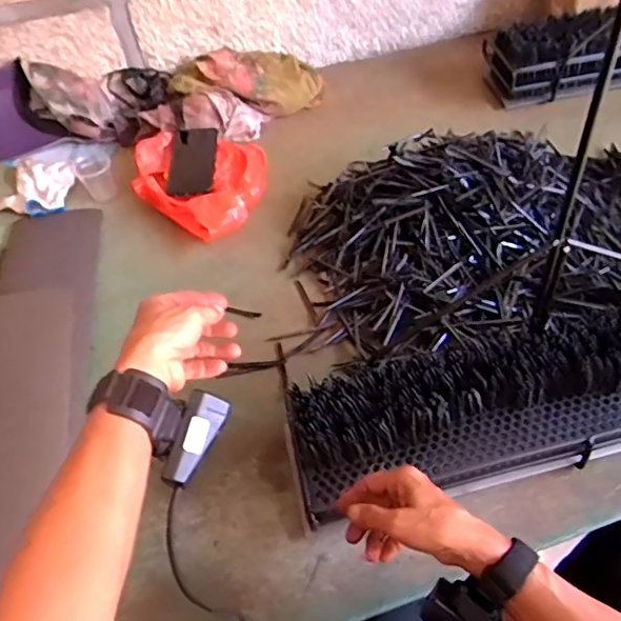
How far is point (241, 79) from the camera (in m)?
1.090
